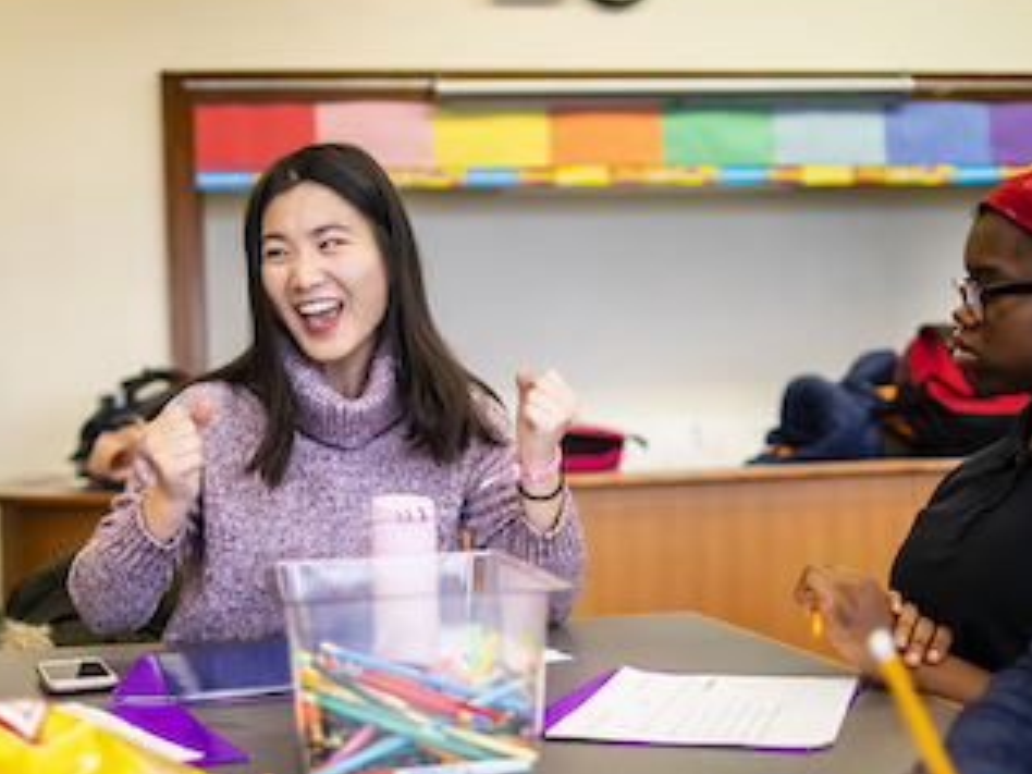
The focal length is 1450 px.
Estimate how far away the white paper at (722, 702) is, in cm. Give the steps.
Endpoints: (550, 704), (845, 716)
Real size ~ 26.6 cm
Apparent size = sqrt((845 - 550)**2 + (716 - 704)**2) = 295 px
Distance from the camera = focal length * real size / apparent size = 1450 * 26.6 / 295 = 130.7 cm
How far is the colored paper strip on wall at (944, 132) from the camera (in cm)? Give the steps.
Endpoints: (886, 133), (989, 132)
Real size ~ 32.9 cm
Apparent size = sqrt((989 - 886)**2 + (133 - 132)**2) = 103 px
Distance from the camera = focal length * real size / apparent size = 1450 * 32.9 / 103 = 463.2 cm
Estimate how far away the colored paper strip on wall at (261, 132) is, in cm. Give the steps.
Endpoints: (193, 136), (315, 136)
Real size ~ 36.5 cm
Apparent size = 315 - 193 = 122 px
Distance from the camera = focal length * real size / apparent size = 1450 * 36.5 / 122 = 433.8 cm
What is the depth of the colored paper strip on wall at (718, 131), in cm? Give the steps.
Endpoints: (662, 136), (774, 136)
Real size ~ 34.6 cm
Apparent size = 774 - 662 = 112 px
Distance from the camera = focal length * real size / apparent size = 1450 * 34.6 / 112 = 447.9 cm
